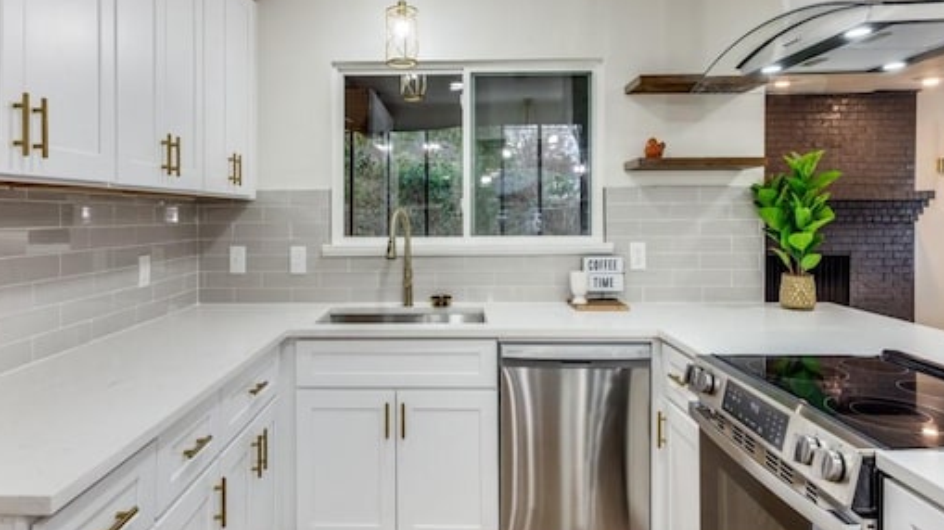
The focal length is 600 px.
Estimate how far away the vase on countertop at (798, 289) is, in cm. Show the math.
Endpoints: (798, 273), (798, 310)
Physical span ≈ 16.0 cm
Apparent span = 310 - 273 = 37 px
Depth = focal length * physical span / apparent span = 600 * 16.0 / 37 = 259.5 cm
